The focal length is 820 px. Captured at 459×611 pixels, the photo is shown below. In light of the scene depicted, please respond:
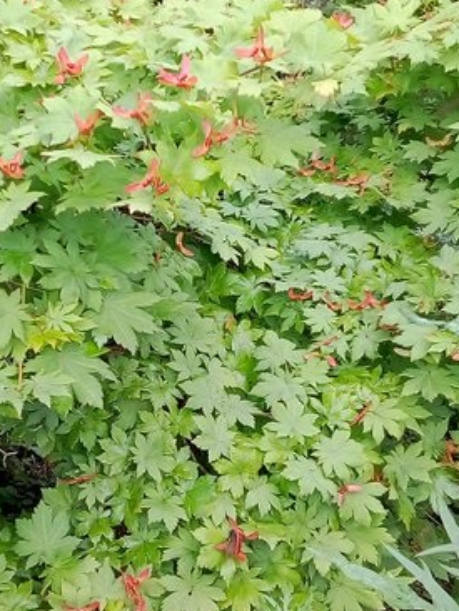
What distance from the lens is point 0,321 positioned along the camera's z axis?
1.63 m

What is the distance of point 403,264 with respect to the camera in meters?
2.25

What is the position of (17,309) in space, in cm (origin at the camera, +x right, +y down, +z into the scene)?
(-44, 1, 165)

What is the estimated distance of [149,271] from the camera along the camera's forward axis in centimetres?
197

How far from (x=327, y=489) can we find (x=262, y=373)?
1.11 feet

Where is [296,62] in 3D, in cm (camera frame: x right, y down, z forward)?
(16, -59, 204)

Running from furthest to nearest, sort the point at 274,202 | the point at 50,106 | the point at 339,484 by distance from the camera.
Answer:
the point at 274,202 > the point at 339,484 > the point at 50,106

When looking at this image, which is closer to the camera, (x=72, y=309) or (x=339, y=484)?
(x=72, y=309)

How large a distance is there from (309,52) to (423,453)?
1026 millimetres

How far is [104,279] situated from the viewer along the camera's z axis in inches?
67.9

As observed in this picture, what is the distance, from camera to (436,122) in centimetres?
242

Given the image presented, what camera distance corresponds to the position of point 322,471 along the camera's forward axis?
1939mm

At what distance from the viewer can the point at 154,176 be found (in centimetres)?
172

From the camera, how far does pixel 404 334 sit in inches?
81.8

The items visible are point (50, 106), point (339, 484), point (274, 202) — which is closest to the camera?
point (50, 106)

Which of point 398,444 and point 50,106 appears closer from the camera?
point 50,106

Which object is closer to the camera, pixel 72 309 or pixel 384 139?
pixel 72 309

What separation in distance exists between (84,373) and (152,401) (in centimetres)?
32

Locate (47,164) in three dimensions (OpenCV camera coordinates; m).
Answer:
(-0.38, -0.29, 1.67)

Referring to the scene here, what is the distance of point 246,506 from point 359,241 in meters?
0.81

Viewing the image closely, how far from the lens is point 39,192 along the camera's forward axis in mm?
1633

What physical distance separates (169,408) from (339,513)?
18.4 inches

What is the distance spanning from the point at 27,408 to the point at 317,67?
1.11 metres
